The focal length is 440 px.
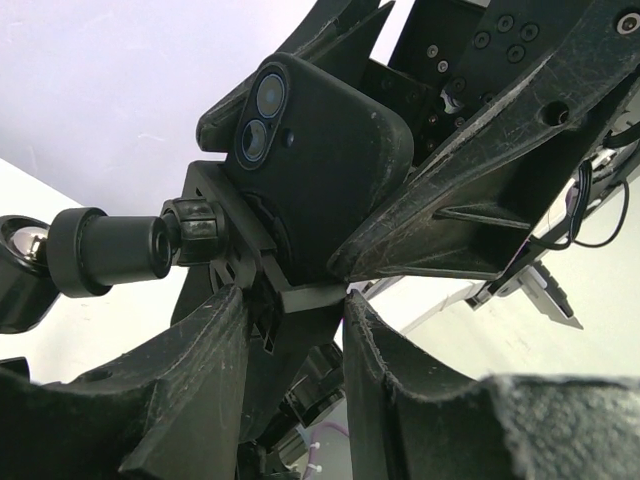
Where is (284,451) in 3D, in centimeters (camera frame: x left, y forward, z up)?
(4.1, 48.9, -24.1)

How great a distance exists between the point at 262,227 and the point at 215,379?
0.072 m

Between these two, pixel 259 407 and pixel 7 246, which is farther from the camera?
pixel 259 407

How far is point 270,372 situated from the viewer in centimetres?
16.4

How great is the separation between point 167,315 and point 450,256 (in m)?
0.445

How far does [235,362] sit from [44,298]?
0.071 meters

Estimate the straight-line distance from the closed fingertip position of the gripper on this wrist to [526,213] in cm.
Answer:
9.2

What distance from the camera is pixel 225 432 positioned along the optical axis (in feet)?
0.344

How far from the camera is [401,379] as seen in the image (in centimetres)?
7.2

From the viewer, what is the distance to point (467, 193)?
0.148 m

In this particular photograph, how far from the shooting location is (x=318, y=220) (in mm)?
142

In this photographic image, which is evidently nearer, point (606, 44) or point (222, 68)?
point (606, 44)

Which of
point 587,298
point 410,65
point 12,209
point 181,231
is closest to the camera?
point 181,231

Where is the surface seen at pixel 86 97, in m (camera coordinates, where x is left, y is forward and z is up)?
(0.304, 0.552, 0.185)

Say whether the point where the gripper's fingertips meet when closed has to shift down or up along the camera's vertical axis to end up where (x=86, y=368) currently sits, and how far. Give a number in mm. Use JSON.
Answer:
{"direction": "down", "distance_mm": 97}

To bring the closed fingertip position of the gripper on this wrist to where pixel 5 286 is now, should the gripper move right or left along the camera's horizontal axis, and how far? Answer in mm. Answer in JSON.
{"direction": "left", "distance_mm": 86}

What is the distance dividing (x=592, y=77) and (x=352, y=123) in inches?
2.89

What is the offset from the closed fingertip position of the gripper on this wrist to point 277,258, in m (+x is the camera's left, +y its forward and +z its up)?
(0.005, 0.000, 0.012)

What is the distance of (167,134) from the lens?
0.607 m

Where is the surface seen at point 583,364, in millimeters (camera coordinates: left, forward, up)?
(-1438, 2388, -681)

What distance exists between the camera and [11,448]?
1.42 inches

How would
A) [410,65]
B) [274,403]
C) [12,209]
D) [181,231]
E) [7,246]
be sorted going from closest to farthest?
[7,246], [181,231], [274,403], [410,65], [12,209]

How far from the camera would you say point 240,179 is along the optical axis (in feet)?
0.556

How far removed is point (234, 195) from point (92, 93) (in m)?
0.497

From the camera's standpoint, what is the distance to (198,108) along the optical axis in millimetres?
601

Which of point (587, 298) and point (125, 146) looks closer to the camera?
point (125, 146)

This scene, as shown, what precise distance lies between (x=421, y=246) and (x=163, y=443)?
0.108 meters
